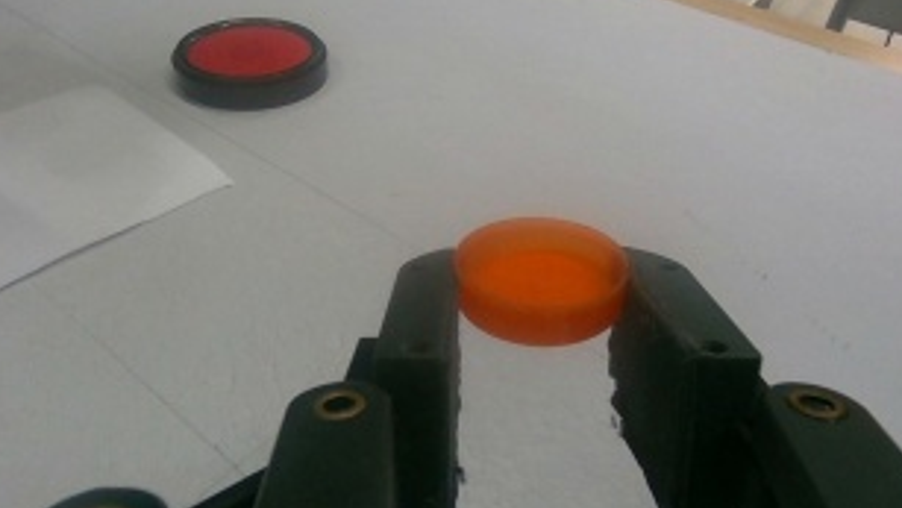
If the robot picked up the white paper slip at pixel x=4, y=192, it would carry it to the orange cap at pixel x=539, y=265 by moving it to the right in the frame.
Camera depth of the white paper slip at pixel x=4, y=192 relative to the orange cap at pixel x=539, y=265: farther.
